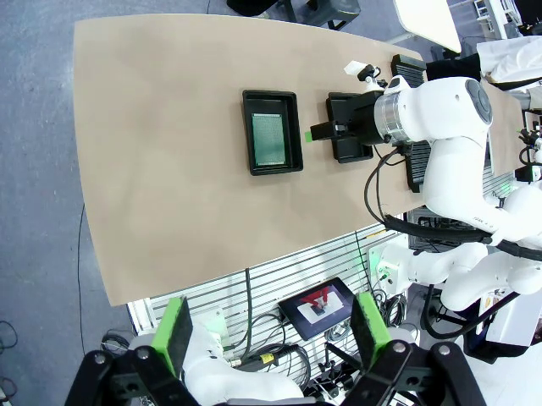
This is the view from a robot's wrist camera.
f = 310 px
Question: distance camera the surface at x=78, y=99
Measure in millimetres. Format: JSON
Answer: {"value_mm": 479}

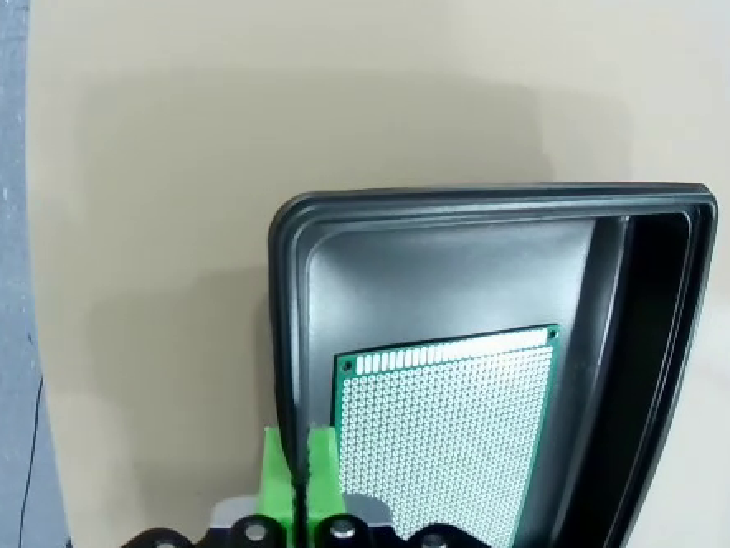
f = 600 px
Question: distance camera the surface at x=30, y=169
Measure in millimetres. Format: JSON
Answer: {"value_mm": 128}

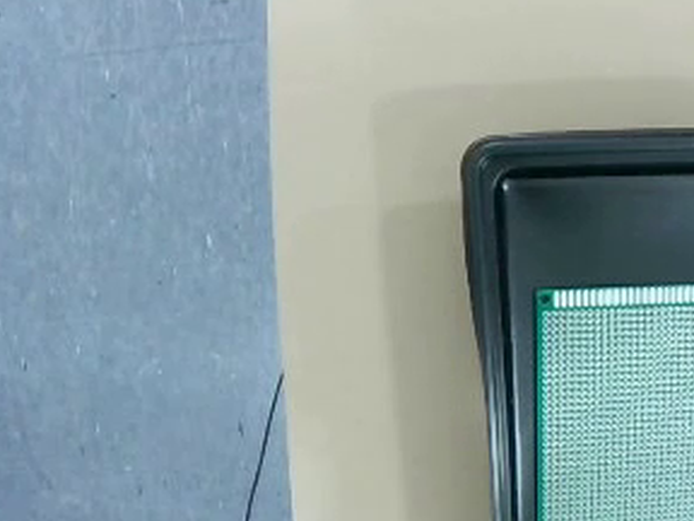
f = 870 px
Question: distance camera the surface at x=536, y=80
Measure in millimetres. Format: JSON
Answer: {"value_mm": 268}

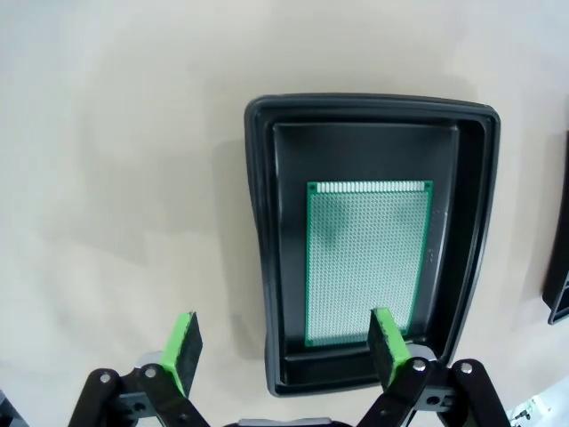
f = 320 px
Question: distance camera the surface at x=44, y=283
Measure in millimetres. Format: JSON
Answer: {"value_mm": 169}

